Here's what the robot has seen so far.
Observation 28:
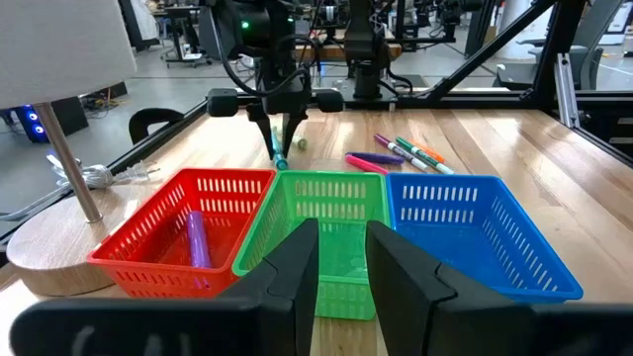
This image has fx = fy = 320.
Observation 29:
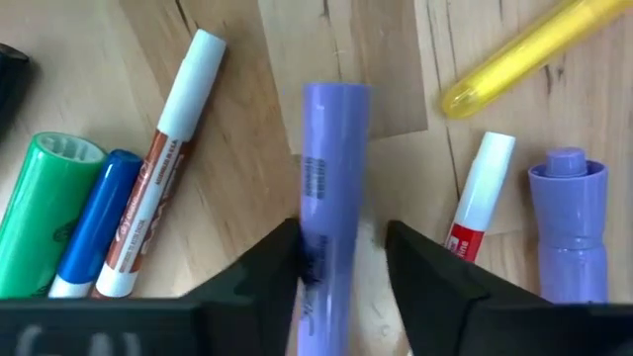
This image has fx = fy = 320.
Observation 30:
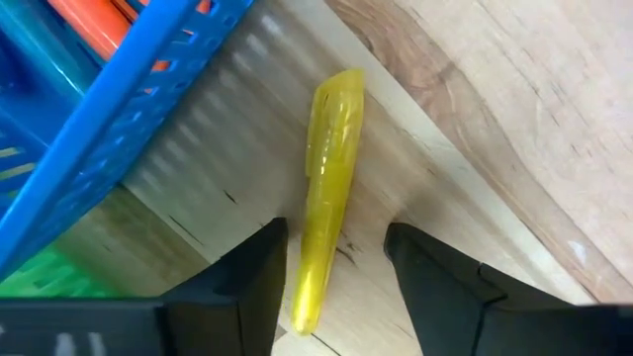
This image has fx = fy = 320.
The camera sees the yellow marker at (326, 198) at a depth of 99 millimeters.
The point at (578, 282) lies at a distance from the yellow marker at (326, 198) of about 93 millimeters.
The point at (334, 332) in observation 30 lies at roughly 123 millimeters from the camera.
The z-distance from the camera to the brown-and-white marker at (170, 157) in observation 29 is 90 millimeters.
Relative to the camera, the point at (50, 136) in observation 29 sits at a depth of 88 millimeters.
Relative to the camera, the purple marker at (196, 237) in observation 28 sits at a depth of 311 millimeters.
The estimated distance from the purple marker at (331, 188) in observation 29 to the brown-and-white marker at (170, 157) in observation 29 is 46 millimeters.
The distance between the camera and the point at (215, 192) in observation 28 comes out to 369 millimeters.
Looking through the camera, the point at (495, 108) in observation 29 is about 89 millimeters away.
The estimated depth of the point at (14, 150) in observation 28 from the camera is 2509 millimeters.
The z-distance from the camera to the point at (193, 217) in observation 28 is 338 millimeters.
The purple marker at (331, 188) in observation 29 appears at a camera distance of 84 millimeters.
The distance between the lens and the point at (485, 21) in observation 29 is 83 millimeters.
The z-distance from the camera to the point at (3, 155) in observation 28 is 2424 millimeters.
